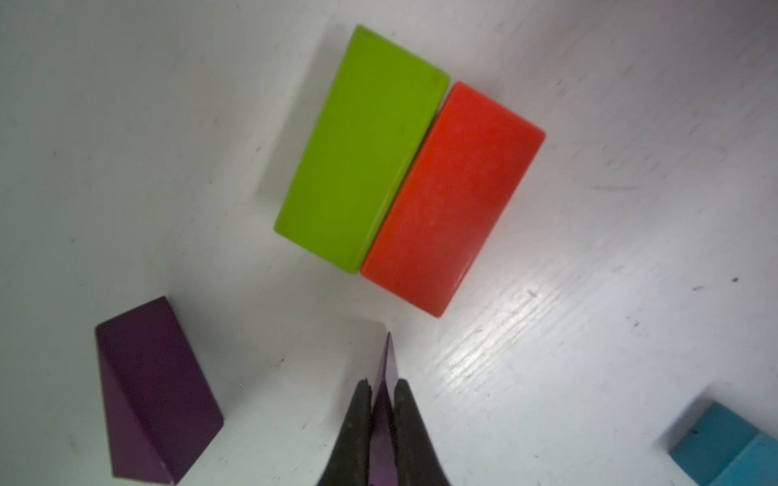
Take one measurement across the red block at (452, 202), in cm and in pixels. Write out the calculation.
True span ≈ 2.9 cm
Edges: (407, 176), (493, 225)
Span in pixels = √((493 - 407)² + (225 - 176)²) = 99 px
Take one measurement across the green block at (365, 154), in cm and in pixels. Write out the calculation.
True span ≈ 2.9 cm
Edges: (314, 129), (405, 173)
Span in pixels = √((405 - 314)² + (173 - 129)²) = 101 px
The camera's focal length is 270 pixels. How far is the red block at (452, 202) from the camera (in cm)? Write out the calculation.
Distance = focal length × true span / span in pixels = 270 × 2.9 / 99 = 7.9 cm
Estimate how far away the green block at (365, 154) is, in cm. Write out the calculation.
Distance = focal length × true span / span in pixels = 270 × 2.9 / 101 = 7.8 cm
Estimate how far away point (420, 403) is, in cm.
12.2
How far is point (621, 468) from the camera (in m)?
0.119
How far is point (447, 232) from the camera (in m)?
0.081
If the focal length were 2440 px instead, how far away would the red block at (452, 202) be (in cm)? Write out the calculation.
Distance = focal length × true span / span in pixels = 2440 × 2.9 / 99 = 71.5 cm
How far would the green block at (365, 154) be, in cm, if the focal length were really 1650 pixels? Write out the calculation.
Distance = focal length × true span / span in pixels = 1650 × 2.9 / 101 = 47.4 cm
